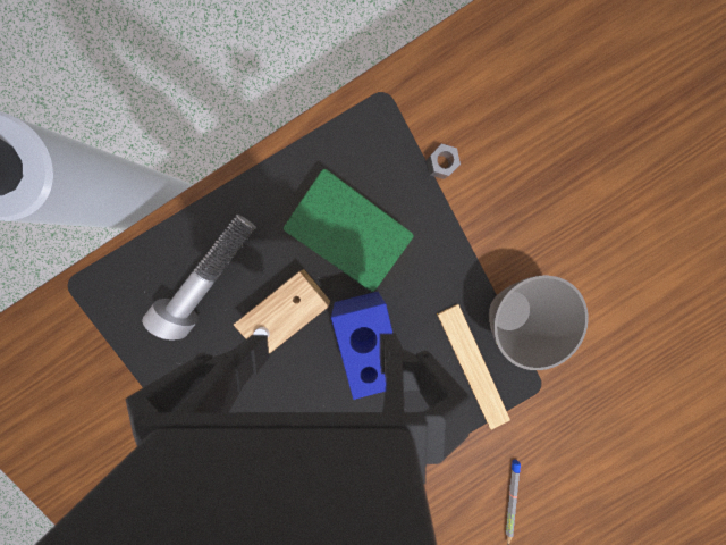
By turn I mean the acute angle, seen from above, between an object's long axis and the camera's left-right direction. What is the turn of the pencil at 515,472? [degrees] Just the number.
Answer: 89
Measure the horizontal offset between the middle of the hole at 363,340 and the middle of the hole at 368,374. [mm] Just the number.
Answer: 31
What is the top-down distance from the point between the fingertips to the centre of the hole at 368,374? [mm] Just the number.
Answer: 56
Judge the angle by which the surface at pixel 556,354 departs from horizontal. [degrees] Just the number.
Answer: 71
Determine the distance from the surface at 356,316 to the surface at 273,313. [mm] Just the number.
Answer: 81
